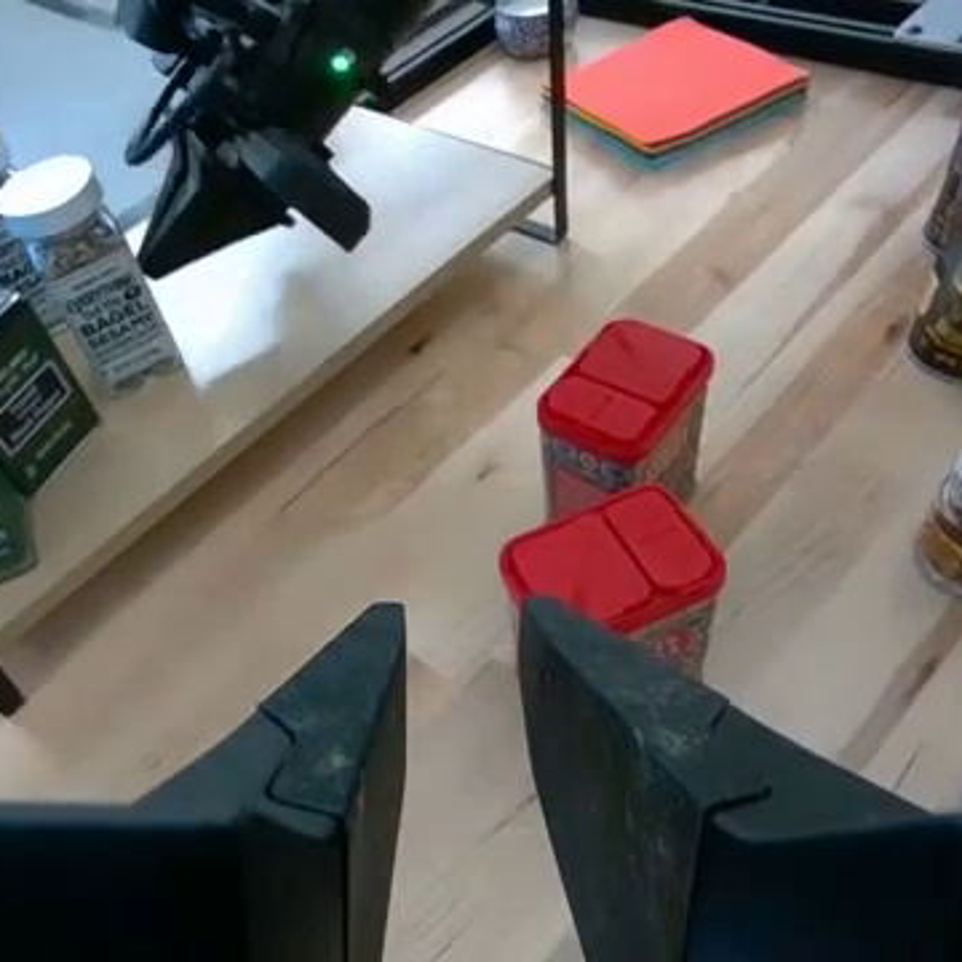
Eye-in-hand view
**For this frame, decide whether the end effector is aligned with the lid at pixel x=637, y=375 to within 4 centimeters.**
no

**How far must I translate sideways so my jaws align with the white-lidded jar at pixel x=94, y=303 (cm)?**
left 14.2 centimeters

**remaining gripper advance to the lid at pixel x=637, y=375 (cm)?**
about 23.2 centimeters

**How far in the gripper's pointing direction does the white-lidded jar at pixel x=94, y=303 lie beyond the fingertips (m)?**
about 0.314 meters

